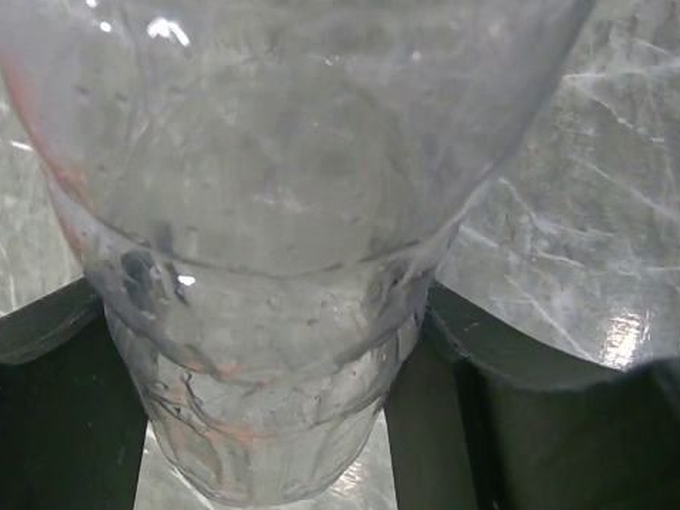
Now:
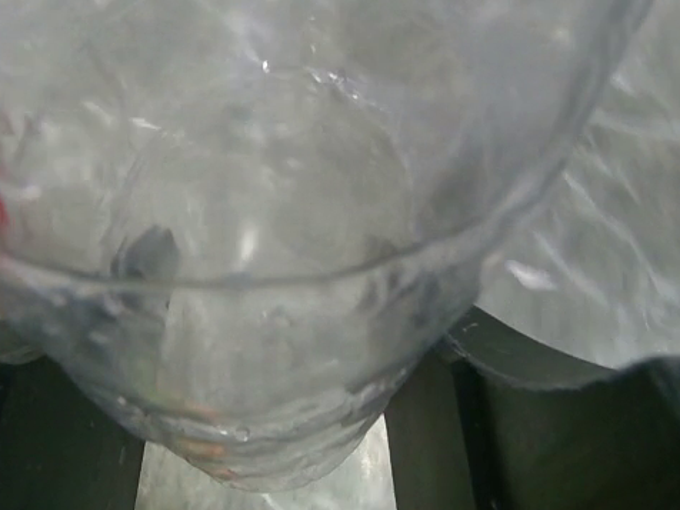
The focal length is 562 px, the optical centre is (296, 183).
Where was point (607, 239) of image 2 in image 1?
[488, 188]
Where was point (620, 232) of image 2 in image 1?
[499, 179]
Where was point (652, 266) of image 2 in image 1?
[531, 207]
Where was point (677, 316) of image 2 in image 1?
[560, 249]
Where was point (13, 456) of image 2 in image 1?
on the gripper
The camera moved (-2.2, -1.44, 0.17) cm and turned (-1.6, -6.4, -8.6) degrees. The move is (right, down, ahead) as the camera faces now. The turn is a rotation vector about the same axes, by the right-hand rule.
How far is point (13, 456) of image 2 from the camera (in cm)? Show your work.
In image 1: it moves with the camera, so can't triangulate
Depth by eye ≈ 6.9 cm
